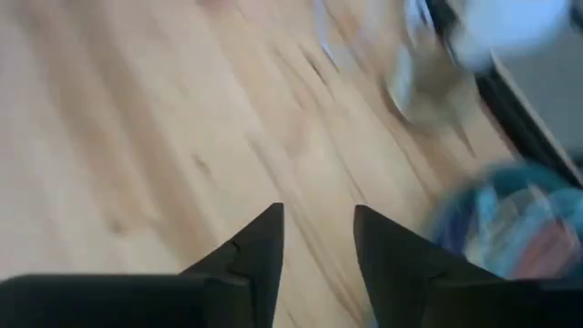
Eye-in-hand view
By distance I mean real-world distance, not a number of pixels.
### Between the spot at (486, 248) and the spot at (315, 211), what's the distance? Use a full sentence.
Going straight from the spot at (486, 248) to the spot at (315, 211) covers 14.7 cm.

### As seen in the photo, which lies farther from the camera: the spot at (299, 134) or the spot at (486, 248)? Use a full sentence.
Comparing how far the spot at (299, 134) and the spot at (486, 248) are from the camera, the farther is the spot at (299, 134).

### For my depth test, please say which of the spot at (536, 34) and the spot at (315, 211) is the farther object. Use a full sentence.
Checking the spot at (536, 34) against the spot at (315, 211), the farther from the camera turns out to be the spot at (315, 211).

### camera to the spot at (533, 174) distance pls
Use a full sentence.
The spot at (533, 174) has a depth from the camera of 25.0 cm.

### What's the camera's distance to the spot at (126, 148)? Use a full sentence.
The spot at (126, 148) appears at a camera distance of 28.8 cm.

### What is the true 3D distance from the spot at (299, 134) to the spot at (536, 34)? Use a full sentence.
The Euclidean distance from the spot at (299, 134) to the spot at (536, 34) measures 19.3 cm.

### Find the distance between the spot at (313, 66) and the camera. Use a full sentence.
By my estimate, the spot at (313, 66) is 31.6 cm from the camera.

### How far apart, point to point, are the spot at (533, 174) and the spot at (126, 148)? Use a full sentence.
The estimated distance from the spot at (126, 148) to the spot at (533, 174) is 36.9 cm.

